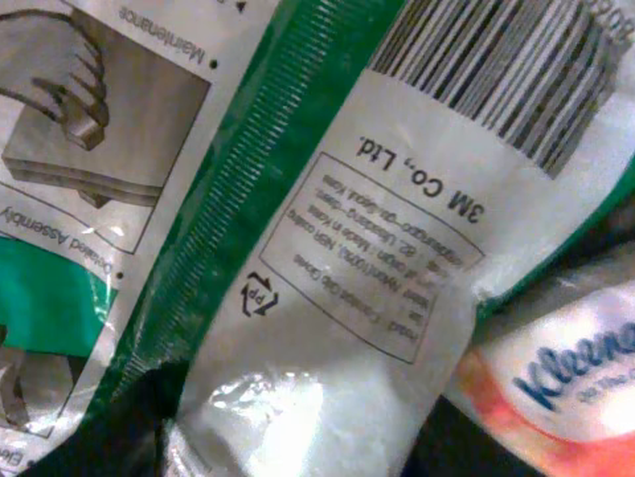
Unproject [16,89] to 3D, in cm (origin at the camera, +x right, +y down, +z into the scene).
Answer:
(-6.1, -3.0, 8.2)

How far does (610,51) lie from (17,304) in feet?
0.411

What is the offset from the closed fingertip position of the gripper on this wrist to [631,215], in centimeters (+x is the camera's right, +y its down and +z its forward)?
(7.5, -3.9, 0.1)

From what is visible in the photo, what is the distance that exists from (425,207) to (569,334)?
0.038 meters

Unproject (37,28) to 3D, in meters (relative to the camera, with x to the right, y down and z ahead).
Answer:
(-0.056, -0.042, 0.081)

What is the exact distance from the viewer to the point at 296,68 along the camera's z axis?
80 millimetres

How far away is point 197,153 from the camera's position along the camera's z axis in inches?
3.27

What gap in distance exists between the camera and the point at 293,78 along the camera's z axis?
0.264 feet

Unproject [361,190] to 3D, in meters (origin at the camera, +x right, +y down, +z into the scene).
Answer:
(0.008, -0.009, 0.078)

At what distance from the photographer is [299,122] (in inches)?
3.14

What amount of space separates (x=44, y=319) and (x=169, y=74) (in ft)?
0.192

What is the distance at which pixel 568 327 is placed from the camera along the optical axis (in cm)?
8.5

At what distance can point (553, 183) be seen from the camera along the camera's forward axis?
8.1 cm

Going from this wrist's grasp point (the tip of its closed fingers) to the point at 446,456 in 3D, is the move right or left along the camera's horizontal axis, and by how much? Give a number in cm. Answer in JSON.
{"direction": "right", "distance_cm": 2.8}

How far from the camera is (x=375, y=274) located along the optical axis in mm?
79

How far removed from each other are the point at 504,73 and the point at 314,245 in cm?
4.5

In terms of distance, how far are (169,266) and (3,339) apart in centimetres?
4.3

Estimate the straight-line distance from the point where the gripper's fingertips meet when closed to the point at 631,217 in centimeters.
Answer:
8.5

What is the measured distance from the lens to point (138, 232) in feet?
0.278

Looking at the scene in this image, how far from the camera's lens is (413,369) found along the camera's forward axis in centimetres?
7.9

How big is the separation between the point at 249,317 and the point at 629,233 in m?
0.082
